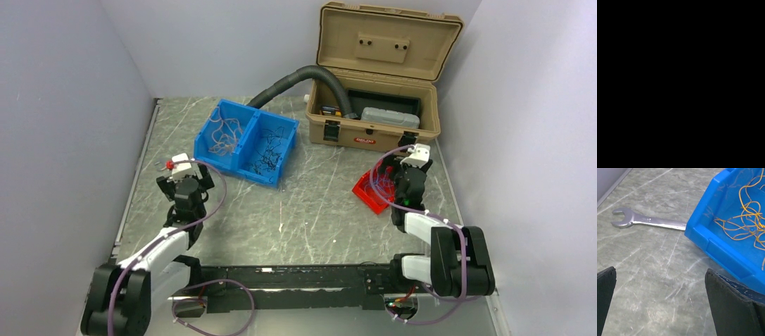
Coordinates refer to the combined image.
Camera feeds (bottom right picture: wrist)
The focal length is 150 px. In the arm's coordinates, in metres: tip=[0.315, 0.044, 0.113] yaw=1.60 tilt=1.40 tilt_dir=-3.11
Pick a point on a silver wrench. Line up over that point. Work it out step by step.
Silver wrench: pixel (645, 220)
Where the gripper would land: (661, 296)
Gap right in the image ≈ -0.038 m
Gap up in the image ≈ 0.144 m
Image right, in the arm's axes = (cos(yaw), sin(yaw)) = (cos(1.60), sin(1.60)) = (-0.029, 1.000)
Image up, in the arm's axes = (-sin(yaw), cos(yaw)) = (-1.000, -0.029)
Move = gap right * image right + gap up * image up = -0.038 * (-0.029, 1.000) + 0.144 * (-1.000, -0.029) = (-0.143, -0.042) m
Target = tip + move = (0.315, 0.044) + (-0.143, -0.042) = (0.172, 0.002) m
Length of the move = sqrt((-0.143)^2 + (-0.042)^2) = 0.149 m
Lined up before the move (within 0.02 m)? 0.149 >= 0.02, so no
